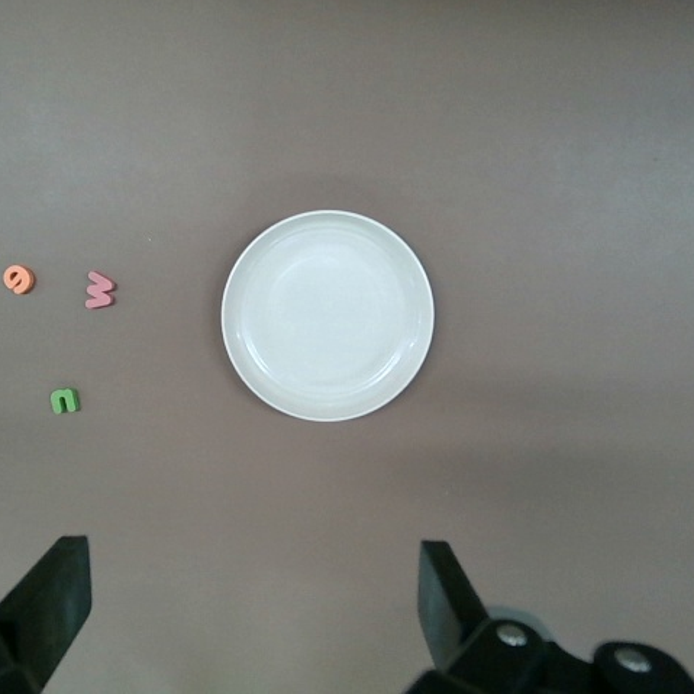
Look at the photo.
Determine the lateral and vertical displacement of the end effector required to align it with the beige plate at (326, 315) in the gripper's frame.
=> 1.7in right / 1.9in up
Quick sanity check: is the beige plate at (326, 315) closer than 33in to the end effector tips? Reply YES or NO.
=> YES
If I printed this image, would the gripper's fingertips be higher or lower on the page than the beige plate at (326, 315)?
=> lower
